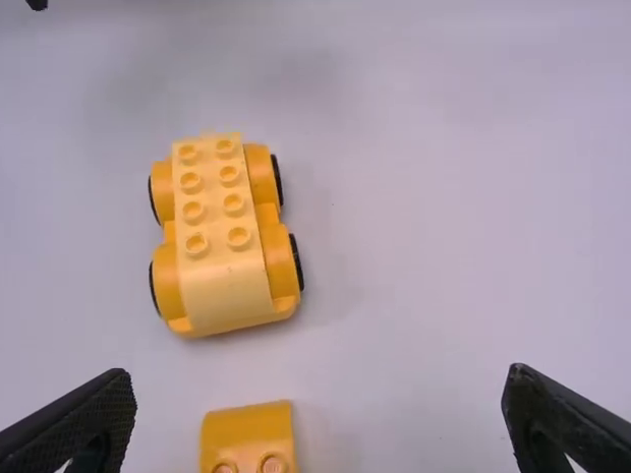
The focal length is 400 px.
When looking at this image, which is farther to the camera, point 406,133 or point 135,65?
point 135,65

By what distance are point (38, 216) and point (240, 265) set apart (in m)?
0.130

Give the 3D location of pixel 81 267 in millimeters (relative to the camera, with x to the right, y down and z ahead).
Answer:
(-112, 15, 189)

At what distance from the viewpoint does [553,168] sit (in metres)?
0.226

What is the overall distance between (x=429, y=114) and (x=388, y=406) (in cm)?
17.5

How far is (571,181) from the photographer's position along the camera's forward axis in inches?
8.72

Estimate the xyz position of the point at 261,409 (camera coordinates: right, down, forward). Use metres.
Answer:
(-0.020, 0.064, 0.147)

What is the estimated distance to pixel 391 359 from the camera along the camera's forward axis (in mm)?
168

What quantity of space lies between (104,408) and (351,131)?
0.197 meters

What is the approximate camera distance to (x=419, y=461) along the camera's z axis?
0.483 feet

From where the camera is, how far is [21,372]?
0.533 feet

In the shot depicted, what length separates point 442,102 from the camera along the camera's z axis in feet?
0.836

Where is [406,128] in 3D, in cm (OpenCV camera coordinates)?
(5.5, -6.5, 24.2)

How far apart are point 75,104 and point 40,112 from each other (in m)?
0.021

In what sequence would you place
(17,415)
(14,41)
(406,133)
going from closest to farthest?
(17,415)
(406,133)
(14,41)

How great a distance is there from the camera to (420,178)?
221 millimetres

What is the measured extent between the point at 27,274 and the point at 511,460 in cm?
22.4

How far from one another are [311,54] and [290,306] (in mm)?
196

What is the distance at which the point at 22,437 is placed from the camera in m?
0.062

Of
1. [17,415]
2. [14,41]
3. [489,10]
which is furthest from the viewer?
[489,10]

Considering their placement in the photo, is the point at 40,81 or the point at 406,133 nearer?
the point at 406,133

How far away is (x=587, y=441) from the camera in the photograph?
0.214 feet
